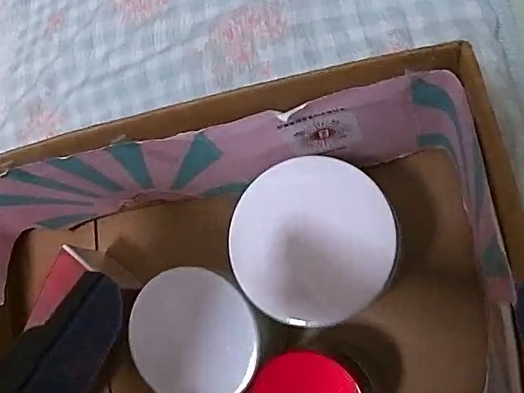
the white-lidded jar seen at (x=312, y=228) width = 0.068 meters.
